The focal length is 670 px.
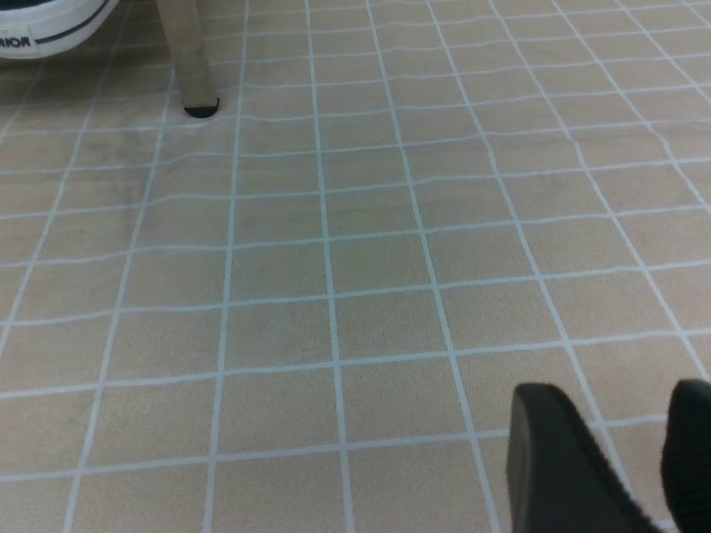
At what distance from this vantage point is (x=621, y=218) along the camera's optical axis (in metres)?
0.34

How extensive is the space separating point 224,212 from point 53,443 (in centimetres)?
14.6

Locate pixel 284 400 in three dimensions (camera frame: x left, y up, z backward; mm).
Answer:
(28, -54, -267)

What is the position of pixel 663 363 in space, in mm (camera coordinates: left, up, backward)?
(-123, -39, -275)

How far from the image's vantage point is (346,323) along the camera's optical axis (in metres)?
0.29

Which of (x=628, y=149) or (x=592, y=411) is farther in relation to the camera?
(x=628, y=149)

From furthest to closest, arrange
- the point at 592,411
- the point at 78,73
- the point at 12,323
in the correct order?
the point at 78,73, the point at 12,323, the point at 592,411

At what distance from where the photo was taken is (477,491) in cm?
23.8

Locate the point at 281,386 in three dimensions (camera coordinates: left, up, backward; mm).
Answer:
(30, -49, -272)

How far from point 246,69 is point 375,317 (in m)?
0.25

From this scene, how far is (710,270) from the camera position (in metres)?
0.31

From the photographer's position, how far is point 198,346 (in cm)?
28.8

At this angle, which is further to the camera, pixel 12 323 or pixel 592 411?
pixel 12 323

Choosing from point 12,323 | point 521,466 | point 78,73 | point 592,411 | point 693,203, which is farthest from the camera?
point 78,73

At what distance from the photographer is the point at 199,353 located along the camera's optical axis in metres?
0.28

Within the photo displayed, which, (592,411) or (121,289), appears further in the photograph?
(121,289)

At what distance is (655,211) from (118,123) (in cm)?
31.6

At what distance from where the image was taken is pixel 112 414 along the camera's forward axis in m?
0.26

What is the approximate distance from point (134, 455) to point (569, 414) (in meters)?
0.19

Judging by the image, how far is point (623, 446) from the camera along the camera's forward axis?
249 millimetres

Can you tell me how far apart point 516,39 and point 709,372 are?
0.29m

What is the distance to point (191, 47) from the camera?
0.39 m

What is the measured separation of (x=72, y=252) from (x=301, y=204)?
0.12 m
